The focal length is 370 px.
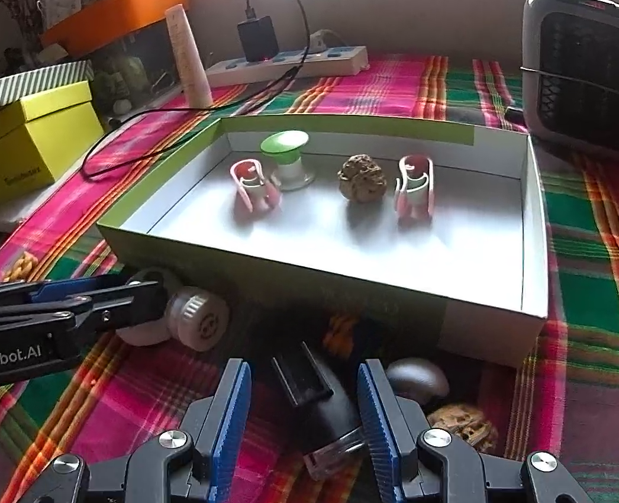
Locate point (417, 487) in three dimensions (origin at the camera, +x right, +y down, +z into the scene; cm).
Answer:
(2.4, 5.0, 6.3)

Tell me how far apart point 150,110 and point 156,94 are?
0.078 metres

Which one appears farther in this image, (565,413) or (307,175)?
(307,175)

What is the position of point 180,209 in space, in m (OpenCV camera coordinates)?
(-0.095, -0.032, 0.256)

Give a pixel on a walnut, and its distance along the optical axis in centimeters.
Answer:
[463,426], 9.8 centimeters

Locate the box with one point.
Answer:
(534, 248)

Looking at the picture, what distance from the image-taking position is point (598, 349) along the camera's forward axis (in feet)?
0.403

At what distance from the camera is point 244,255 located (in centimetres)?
15.2

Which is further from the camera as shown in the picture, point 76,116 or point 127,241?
point 76,116

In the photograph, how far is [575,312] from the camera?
5.50 inches

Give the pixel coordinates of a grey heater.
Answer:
(593, 77)

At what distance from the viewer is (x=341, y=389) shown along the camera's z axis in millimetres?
121

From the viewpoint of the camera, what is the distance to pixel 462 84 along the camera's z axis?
0.370m

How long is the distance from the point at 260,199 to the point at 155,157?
7.34 inches

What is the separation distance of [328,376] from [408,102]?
307 mm

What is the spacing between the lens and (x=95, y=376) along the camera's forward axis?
0.535 ft

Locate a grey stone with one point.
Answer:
(416, 379)

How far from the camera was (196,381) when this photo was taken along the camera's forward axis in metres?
0.153

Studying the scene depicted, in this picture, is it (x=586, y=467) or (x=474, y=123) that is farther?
(x=474, y=123)

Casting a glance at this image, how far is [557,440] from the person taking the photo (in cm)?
10.2

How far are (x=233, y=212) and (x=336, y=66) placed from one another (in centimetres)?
29.8
